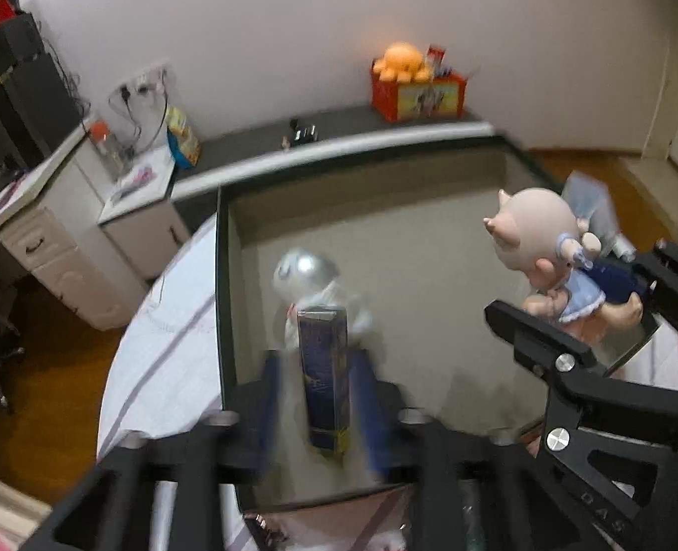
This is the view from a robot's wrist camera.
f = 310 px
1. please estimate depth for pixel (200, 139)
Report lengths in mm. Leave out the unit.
1063
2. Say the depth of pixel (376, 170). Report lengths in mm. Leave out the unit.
253
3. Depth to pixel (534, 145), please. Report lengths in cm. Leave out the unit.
143.7
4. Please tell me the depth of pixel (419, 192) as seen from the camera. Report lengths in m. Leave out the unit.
0.274
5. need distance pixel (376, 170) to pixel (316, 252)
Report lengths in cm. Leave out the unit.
8.8
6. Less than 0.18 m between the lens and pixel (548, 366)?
yes
